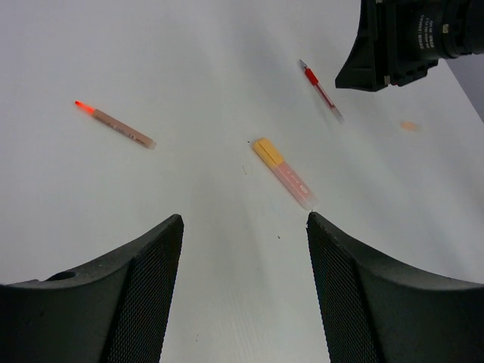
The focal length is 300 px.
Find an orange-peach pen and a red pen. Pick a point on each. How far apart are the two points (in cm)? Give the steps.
Orange-peach pen: pixel (110, 121), depth: about 35.3 cm
Red pen: pixel (308, 72), depth: about 50.6 cm
Gap across the image: about 29.3 cm
Depth gap = 50.6 - 35.3 = 15.3 cm
Distance = sqrt(gap across the image^2 + depth gap^2) = sqrt(29.3^2 + 15.3^2) = 33.1 cm
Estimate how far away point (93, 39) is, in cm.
40.0
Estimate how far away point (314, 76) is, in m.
0.504
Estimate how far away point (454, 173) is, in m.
0.534
